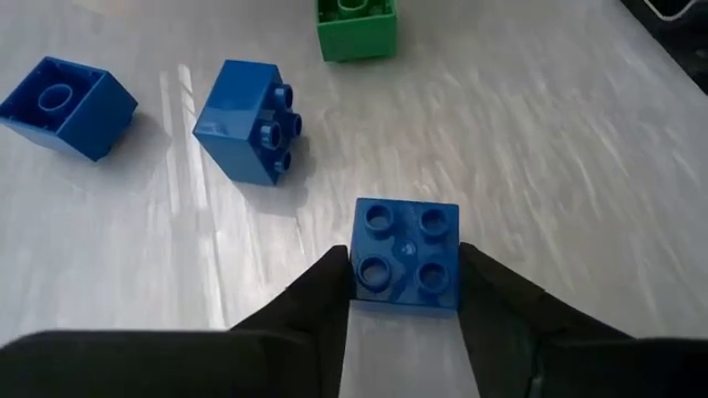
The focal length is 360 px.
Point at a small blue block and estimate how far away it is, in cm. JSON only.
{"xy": [406, 231], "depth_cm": 10.4}
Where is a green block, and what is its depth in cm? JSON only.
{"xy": [355, 21], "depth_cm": 14.2}
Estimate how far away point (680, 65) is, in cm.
15.0
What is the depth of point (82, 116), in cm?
13.4
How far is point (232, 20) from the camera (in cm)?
18.2
